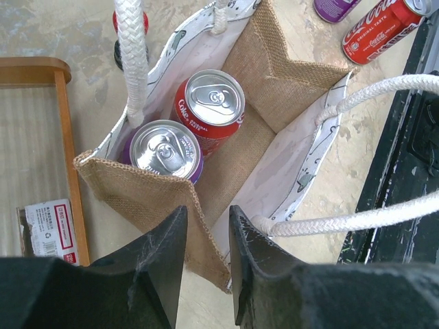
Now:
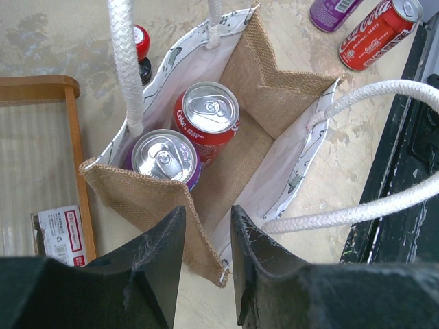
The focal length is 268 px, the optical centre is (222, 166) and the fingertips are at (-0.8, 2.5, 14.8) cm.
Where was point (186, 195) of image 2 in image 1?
[192, 194]
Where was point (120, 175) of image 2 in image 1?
[119, 170]
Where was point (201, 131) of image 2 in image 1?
[204, 123]
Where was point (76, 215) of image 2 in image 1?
[67, 210]
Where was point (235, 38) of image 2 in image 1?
[242, 23]
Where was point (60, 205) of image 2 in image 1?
[48, 198]
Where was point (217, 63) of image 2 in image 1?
[220, 50]
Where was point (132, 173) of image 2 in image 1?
[133, 169]
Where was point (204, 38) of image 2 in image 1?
[210, 21]
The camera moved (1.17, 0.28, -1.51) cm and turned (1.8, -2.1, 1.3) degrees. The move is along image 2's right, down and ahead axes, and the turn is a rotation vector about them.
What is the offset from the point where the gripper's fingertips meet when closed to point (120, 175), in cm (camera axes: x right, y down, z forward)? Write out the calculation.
In image 1: (119, 170)
Lens distortion: small
With the camera's turn undone = (119, 170) rotated by (-1.8, 2.1, -1.3) degrees = (130, 181)
Parallax in x = 130 - 120 = 10 px
Pixels from centre = 130 - 222 = -92 px
Depth = (focal length * move right - pixels from centre * move ahead) / parallax = (268 * 1.17 - (-92) * (-1.51)) / 10 = (313.56 - 138.92) / 10 = 174.64 / 10 = 17.5 cm
Right of the camera = (x - centre x) * depth / focal length = (120 - 222) * 17.5 / 268 = -6.7 cm
Down from the camera = (y - centre y) * depth / focal length = (175 - 166) * 17.5 / 268 = 0.6 cm
Offset = (right, down, depth) - fingertips = (-6.7, 0.6, 17.5) - (-0.8, 2.5, 14.8) = (-5.9, -1.9, 2.7) cm
Between the fingers? no
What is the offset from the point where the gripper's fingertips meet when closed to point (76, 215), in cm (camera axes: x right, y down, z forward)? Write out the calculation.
In image 1: (67, 210)
Lens distortion: small
With the camera's turn undone = (67, 210) rotated by (-1.8, 2.1, -1.3) degrees = (80, 221)
Parallax in y = 221 - 215 = 6 px, too small to triangulate
Depth: about 27.8 cm
Right of the camera: about -15.4 cm
Down from the camera: about 5.1 cm
Offset = (right, down, depth) - fingertips = (-15.4, 5.1, 27.8) - (-0.8, 2.5, 14.8) = (-14.6, 2.6, 13.0) cm
Between the fingers? no
